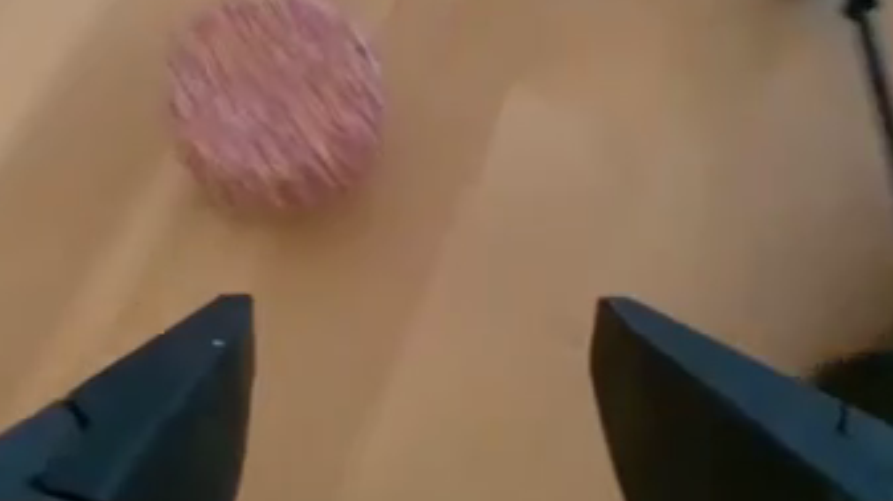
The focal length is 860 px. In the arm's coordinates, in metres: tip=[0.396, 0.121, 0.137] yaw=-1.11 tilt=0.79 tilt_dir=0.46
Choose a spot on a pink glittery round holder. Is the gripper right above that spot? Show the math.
Pink glittery round holder: pixel (276, 96)
Going straight down, the gripper lands at: (383, 468)
Gap right in the image ≈ -0.029 m
Gap up in the image ≈ 0.095 m
Image right, in the arm's axes = (cos(yaw), sin(yaw)) = (cos(-1.11), sin(-1.11)) = (0.445, -0.896)
Image up, in the arm's axes = (-sin(yaw), cos(yaw)) = (0.896, 0.445)
Move = gap right * image right + gap up * image up = -0.029 * (0.445, -0.896) + 0.095 * (0.896, 0.445) = (0.072, 0.068) m
Target = tip + move = (0.396, 0.121) + (0.072, 0.068) = (0.468, 0.189) m
Distance to move = sqrt(0.072^2 + 0.068^2) = 0.099 m
Lined up (within 0.02 m)? 0.099 >= 0.02, so no
